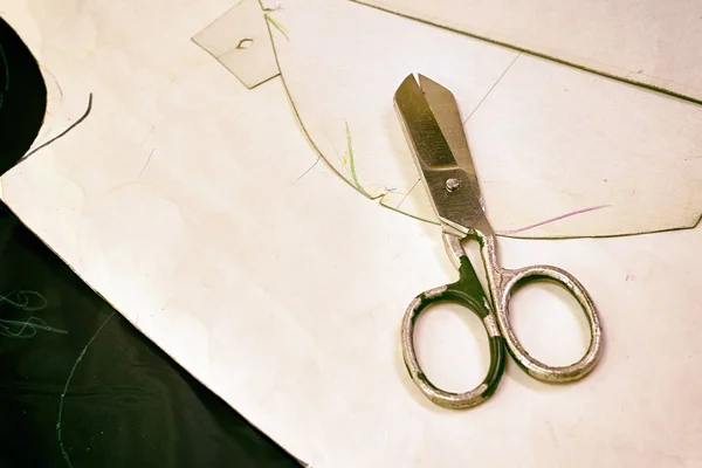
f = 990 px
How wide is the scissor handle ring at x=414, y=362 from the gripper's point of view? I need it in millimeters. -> 43 mm
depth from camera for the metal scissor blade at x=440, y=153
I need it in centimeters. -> 48.5 cm
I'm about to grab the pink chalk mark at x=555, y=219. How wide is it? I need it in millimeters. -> 2 mm
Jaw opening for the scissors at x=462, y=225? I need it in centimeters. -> 7.6 cm
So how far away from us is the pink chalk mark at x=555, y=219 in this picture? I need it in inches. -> 18.9 in
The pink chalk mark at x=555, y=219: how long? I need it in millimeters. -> 56 mm
